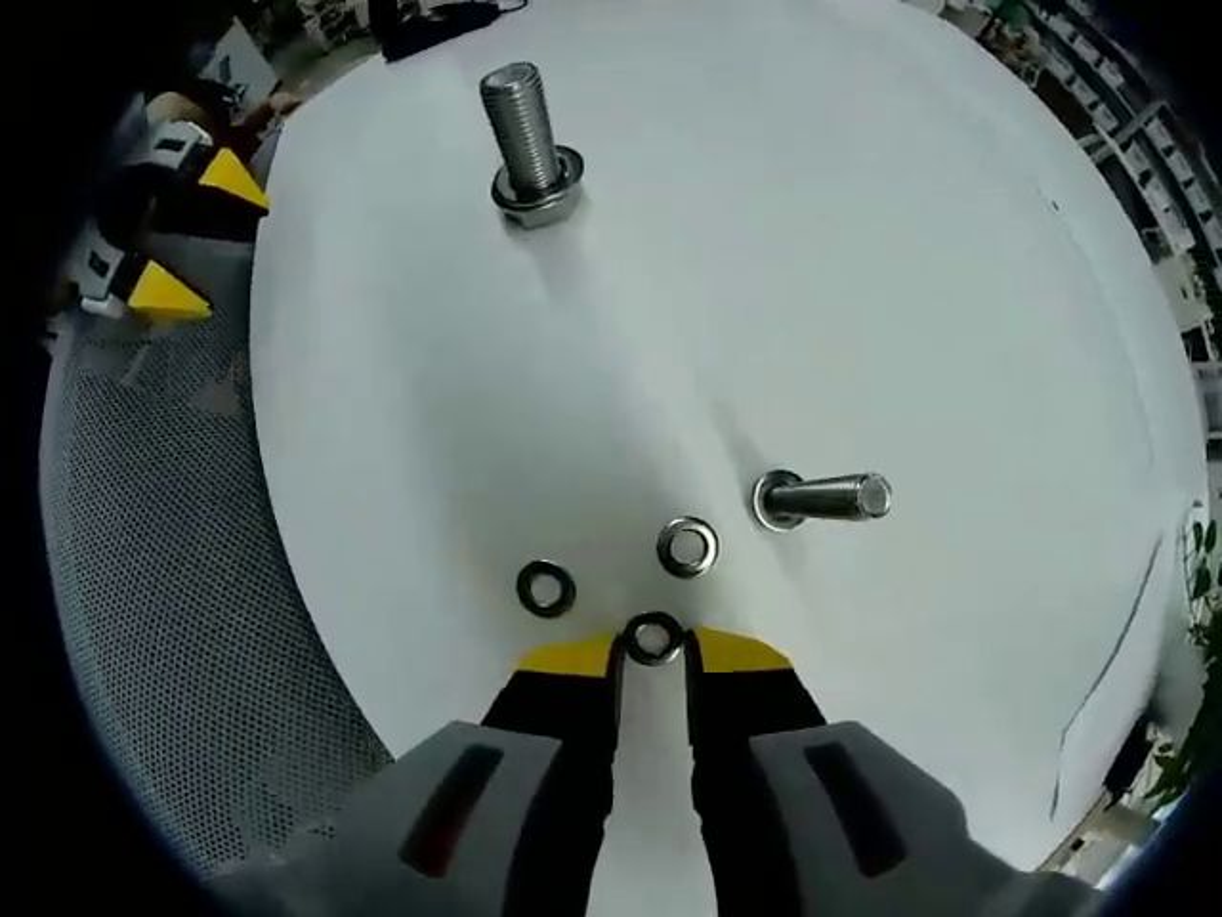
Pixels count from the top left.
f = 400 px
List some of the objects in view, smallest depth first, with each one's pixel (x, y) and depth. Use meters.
silver metal bolt: [781, 499], 0.112 m
silver metal bolt: [537, 184], 0.122 m

